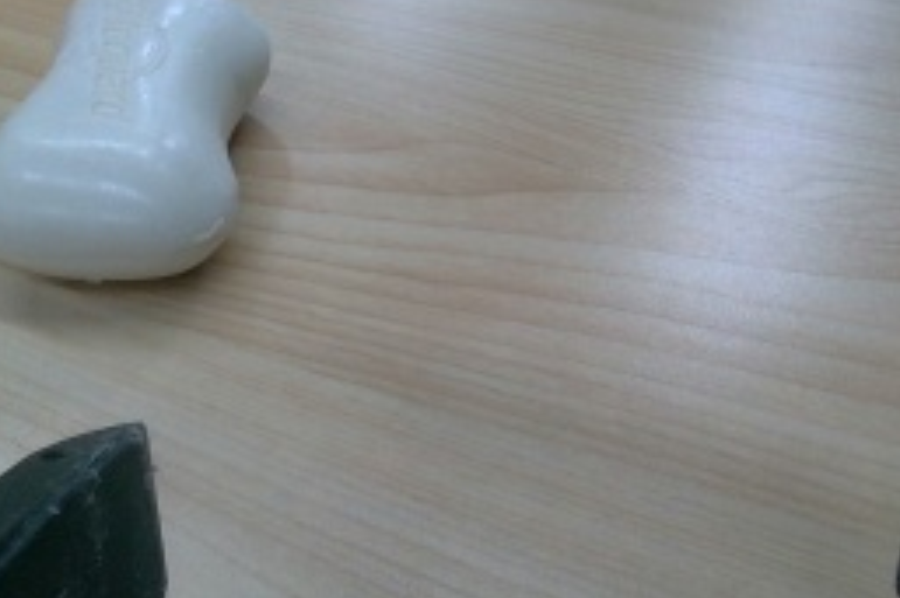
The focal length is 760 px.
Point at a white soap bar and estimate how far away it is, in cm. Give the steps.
Pixel: (99, 197)
Endpoints: (16, 108), (225, 153)
Size in pixels = √((225 - 16)² + (153 - 108)²) = 214 px
True size ≈ 4.0 cm
Depth = focal length · true size / size in pixels = 760 · 4.0 / 214 = 14.2 cm
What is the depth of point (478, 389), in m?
0.145
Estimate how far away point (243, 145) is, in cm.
19.4
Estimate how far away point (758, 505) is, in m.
0.131
